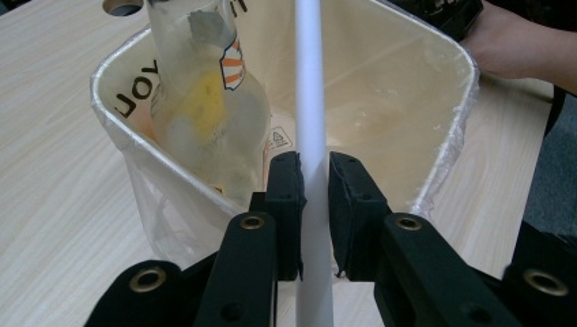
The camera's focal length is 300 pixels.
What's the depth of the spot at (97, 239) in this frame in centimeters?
I'd estimate 24.0 cm.
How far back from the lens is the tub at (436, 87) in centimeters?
18.7 cm, roughly.
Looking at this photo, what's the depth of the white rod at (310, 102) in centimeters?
Close to 12.5 cm.
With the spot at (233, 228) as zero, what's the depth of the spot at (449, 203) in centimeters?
That's about 21.3 cm.
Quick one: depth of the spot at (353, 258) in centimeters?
Somewhere near 8.1 cm.
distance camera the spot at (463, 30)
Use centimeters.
The camera is 29.5 cm from the spot at (463, 30).
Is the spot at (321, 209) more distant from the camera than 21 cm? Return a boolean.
False
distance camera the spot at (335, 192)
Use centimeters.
9.4 cm from the camera.
